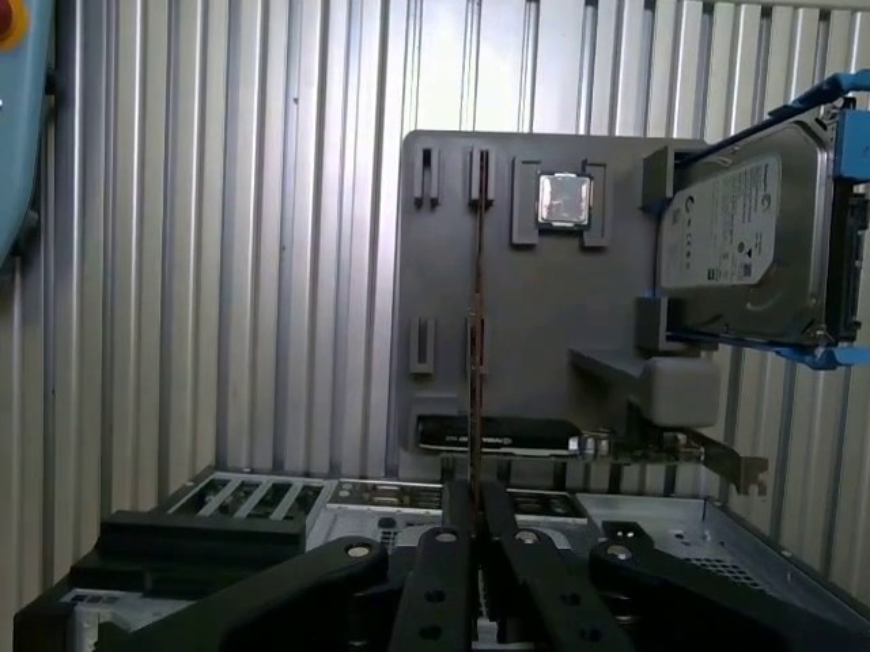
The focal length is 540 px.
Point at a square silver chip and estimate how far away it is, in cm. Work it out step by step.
Location: (563, 190)
Endpoints: (564, 173), (564, 228)
Apparent size = 228 − 173 = 55 px
True size ≈ 3.5 cm
Depth = focal length × true size ÷ apparent size = 540 × 3.5 ÷ 55 = 34.4 cm
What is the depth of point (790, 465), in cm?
37.8
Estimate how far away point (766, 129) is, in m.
0.25
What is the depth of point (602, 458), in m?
0.29
